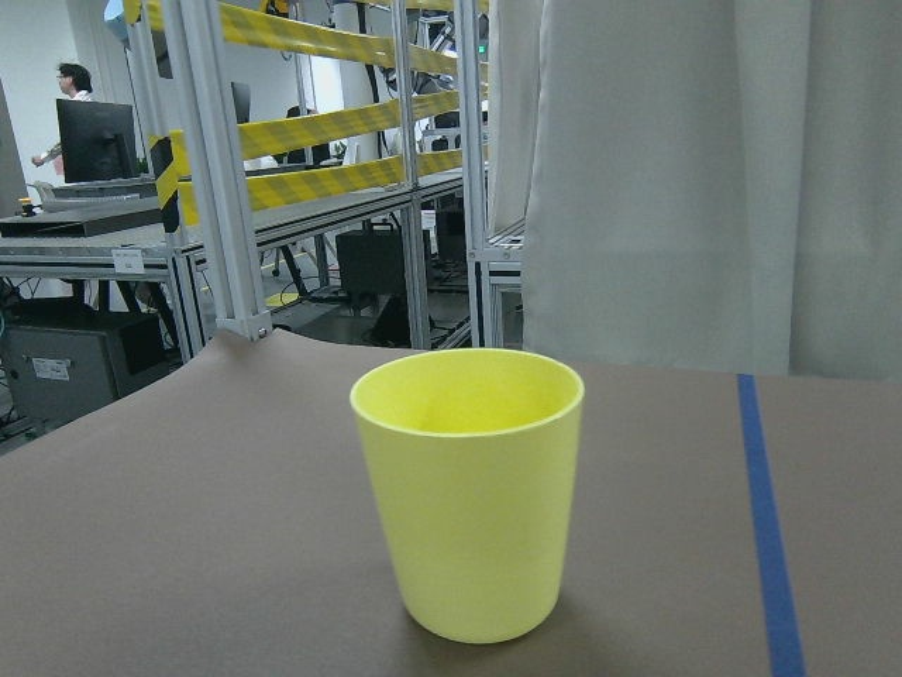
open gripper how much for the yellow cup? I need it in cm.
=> 6.3 cm
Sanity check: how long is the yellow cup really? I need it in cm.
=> 10.3 cm
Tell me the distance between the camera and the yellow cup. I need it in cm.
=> 18.3 cm
